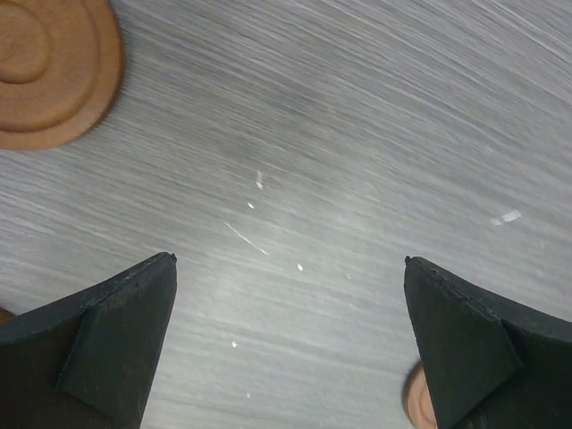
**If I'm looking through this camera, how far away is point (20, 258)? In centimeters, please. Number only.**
23.8

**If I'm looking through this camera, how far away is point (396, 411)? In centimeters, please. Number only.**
31.3

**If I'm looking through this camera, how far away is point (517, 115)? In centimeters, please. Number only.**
26.3

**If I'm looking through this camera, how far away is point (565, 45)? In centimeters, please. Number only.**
25.5

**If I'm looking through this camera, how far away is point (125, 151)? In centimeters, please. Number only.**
23.1

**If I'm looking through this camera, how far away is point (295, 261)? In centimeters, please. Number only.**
26.6

